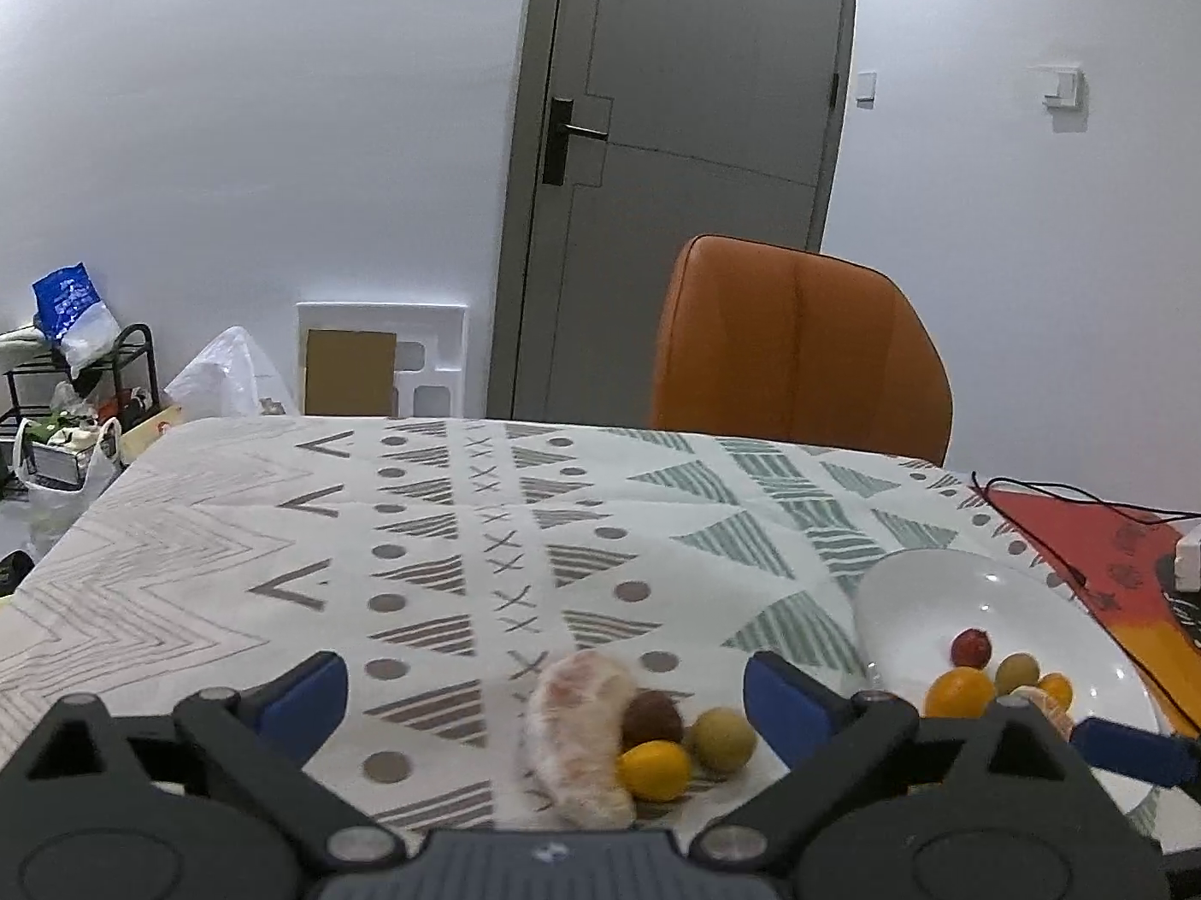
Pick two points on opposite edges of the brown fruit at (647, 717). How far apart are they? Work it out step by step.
True size ≈ 2.4 cm
Endpoints: (621, 721), (679, 713)
Size in pixels = √((679 - 621)² + (721 - 713)²) = 59 px
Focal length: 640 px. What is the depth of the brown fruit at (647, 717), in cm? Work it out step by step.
Depth = focal length × true size / size in pixels = 640 × 2.4 / 59 = 26.0 cm
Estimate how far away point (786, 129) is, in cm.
144.4
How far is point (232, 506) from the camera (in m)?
0.367
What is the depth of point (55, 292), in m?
1.258
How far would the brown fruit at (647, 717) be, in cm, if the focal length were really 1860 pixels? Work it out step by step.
Depth = focal length × true size / size in pixels = 1860 × 2.4 / 59 = 75.7 cm
